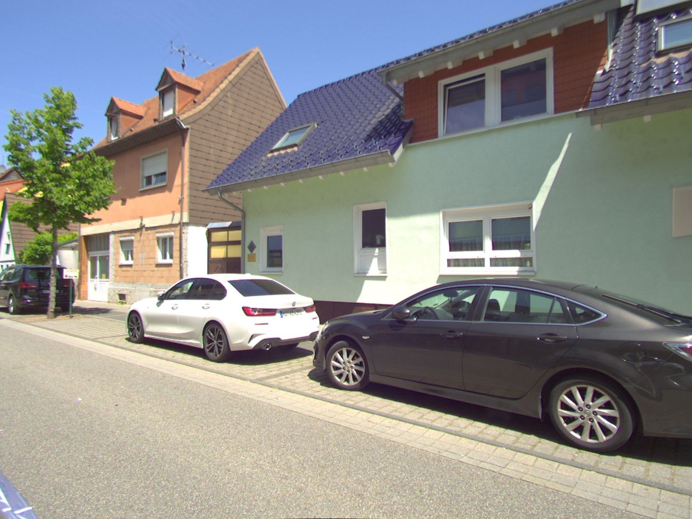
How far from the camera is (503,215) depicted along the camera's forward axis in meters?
9.15

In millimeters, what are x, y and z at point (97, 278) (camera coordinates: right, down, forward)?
(-12339, 925, 20978)

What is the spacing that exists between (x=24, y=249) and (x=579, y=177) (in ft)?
109

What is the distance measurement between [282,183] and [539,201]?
6506 mm

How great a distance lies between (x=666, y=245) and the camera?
7.40 metres

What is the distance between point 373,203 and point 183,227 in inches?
336

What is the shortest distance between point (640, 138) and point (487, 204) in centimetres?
277

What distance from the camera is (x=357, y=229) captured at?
11318mm

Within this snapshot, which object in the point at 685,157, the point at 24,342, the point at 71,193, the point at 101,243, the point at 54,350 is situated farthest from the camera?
the point at 101,243

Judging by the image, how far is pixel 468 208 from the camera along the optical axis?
9457 mm

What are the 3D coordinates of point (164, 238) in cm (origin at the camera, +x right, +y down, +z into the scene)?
(-721, -80, 1687)

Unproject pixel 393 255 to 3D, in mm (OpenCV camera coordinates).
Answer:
(1154, -86, 10534)

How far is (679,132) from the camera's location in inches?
291

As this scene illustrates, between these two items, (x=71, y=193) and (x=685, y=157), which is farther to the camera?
(x=71, y=193)

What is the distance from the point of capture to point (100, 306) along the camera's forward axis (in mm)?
19991

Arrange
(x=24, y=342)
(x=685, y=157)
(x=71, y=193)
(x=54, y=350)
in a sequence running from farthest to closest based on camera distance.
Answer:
(x=71, y=193) > (x=24, y=342) > (x=54, y=350) > (x=685, y=157)

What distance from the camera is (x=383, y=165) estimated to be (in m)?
9.96

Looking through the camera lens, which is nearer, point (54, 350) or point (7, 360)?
point (7, 360)

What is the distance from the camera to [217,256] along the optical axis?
16.4 meters

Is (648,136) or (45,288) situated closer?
(648,136)

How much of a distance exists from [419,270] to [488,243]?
1.64 metres

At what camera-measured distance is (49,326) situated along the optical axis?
12405 millimetres

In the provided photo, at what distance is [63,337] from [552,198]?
1138 cm
